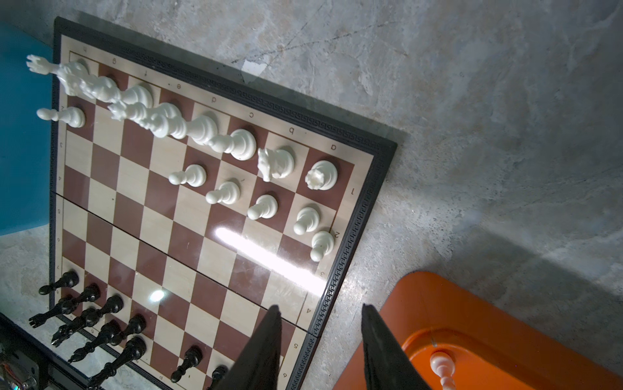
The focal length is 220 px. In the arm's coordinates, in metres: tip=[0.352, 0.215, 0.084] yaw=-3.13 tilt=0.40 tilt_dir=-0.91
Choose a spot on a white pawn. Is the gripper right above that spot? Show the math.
White pawn: at (322, 244)
Going straight down, the gripper lands at: (339, 255)
Gap right in the picture: about -0.011 m
Gap up in the picture: about 0.007 m
Picture right, in the arm's axes = (cos(yaw), sin(yaw)) = (cos(-3.13), sin(-3.13)) = (-1.000, -0.012)
Picture up, in the arm's axes = (-sin(yaw), cos(yaw)) = (0.012, -1.000)
Move = gap right * picture right + gap up * picture up = -0.011 * (-1.000, -0.012) + 0.007 * (0.012, -1.000) = (0.011, -0.007) m
New position = tip + move = (0.352, 0.215) + (0.011, -0.007) = (0.363, 0.208) m
Distance to move = sqrt(0.011^2 + (-0.007)^2) = 0.013 m
Lined up (within 0.02 m)? 0.013 < 0.02, so yes
